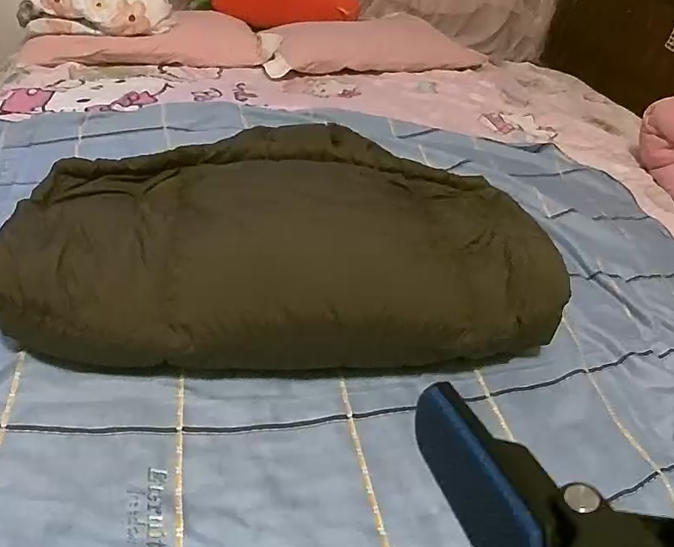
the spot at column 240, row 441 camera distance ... 0.43 m
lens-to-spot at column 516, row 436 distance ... 0.49 m
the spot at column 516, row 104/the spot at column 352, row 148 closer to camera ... the spot at column 352, row 148
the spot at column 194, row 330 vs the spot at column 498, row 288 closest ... the spot at column 194, row 330
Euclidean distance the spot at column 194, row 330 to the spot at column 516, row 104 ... 1.22 m
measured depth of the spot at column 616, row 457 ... 0.47 m
